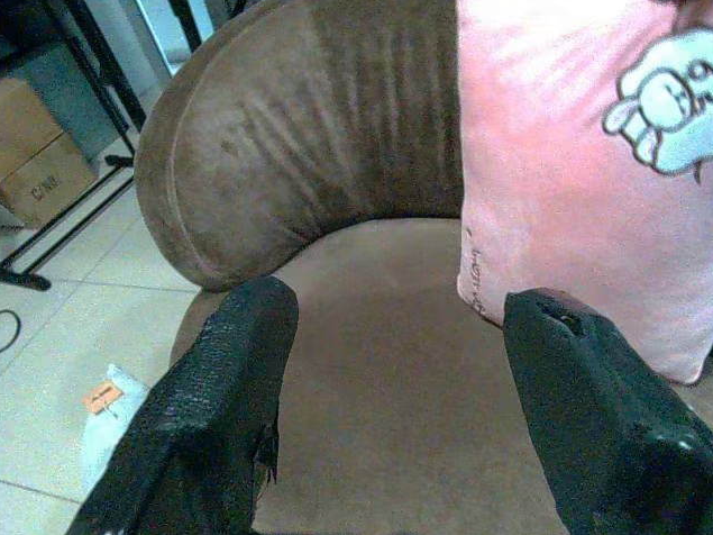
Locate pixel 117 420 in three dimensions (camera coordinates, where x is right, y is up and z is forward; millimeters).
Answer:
(-309, -198, 592)

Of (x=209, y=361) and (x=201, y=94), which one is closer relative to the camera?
(x=209, y=361)

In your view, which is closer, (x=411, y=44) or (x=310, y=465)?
(x=310, y=465)

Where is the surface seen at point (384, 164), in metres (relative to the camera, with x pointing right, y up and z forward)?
(0.043, 0.158, 0.703)

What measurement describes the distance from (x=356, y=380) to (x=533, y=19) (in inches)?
15.30

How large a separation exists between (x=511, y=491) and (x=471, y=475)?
0.038m

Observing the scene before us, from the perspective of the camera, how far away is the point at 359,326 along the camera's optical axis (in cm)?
58.2

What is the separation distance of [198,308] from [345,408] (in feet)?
1.060

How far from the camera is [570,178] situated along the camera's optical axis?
34.8cm

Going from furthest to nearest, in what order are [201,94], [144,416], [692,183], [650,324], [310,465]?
[201,94], [310,465], [650,324], [692,183], [144,416]

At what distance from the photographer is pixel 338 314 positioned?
0.606 meters

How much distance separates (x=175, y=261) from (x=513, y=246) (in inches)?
18.65

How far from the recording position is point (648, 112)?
0.990 ft

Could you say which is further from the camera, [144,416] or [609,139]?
[609,139]

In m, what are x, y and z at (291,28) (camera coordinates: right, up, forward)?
(-0.092, 0.338, 0.647)

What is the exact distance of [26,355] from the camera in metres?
1.251

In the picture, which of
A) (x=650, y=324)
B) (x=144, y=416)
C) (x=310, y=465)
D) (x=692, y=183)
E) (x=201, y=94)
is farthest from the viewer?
(x=201, y=94)

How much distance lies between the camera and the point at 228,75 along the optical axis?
0.631 m

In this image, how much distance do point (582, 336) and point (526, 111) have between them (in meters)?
0.316

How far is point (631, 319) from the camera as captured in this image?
1.303ft

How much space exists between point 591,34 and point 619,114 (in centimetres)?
5.6

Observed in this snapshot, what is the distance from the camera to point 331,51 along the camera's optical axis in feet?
2.131

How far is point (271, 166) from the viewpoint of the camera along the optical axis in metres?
0.667
